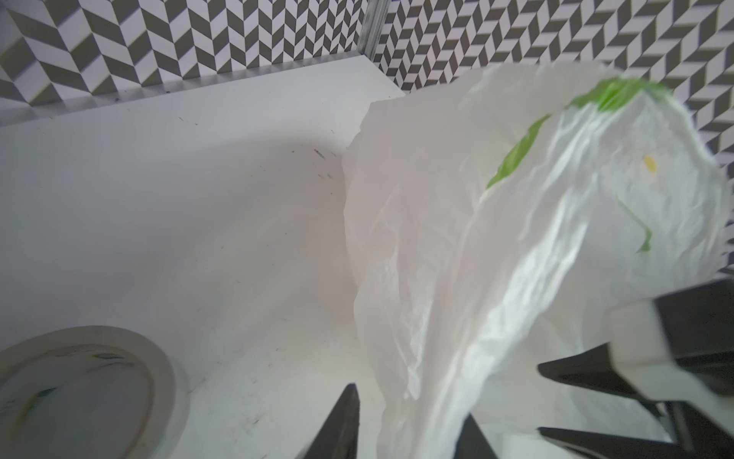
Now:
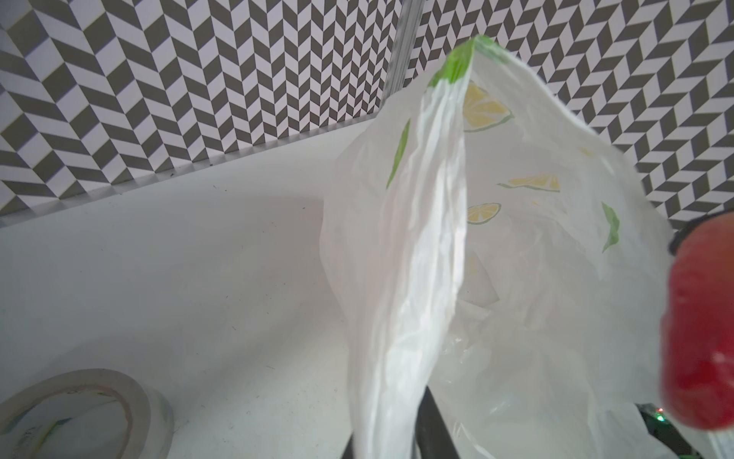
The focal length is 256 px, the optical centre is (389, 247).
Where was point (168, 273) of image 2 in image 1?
[143, 222]
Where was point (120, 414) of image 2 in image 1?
[122, 379]
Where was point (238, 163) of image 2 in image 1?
[202, 93]
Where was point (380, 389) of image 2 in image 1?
moved
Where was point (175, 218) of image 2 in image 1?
[136, 156]
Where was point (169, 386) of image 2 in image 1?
[175, 345]
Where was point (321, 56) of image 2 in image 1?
out of view
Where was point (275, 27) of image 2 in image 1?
out of view
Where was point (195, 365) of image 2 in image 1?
[201, 321]
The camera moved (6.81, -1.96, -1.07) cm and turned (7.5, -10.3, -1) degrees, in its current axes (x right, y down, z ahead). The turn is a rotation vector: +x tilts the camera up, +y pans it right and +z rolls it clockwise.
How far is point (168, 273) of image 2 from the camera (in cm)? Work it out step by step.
In image 1: (143, 222)
Lens distortion: small
Without the rotation = (143, 222) rotated by (-7.5, 10.3, 1) degrees = (220, 253)
Disparity in x = 220 − 168 = 52 px
Pixels from centre = 220 − 389 = -169 px
Depth = (focal length × move right − pixels from centre × move ahead) / disparity = (256 × 6.81 − (-169) × (-1.07)) / 52 = (1743.36 − 180.83) / 52 = 1562.53 / 52 = 30.0 cm
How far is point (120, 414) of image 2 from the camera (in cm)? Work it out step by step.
In image 1: (122, 379)
Lens distortion: small, but non-square pixels can throw off triangulation
Estimated depth ≈ 22.0 cm
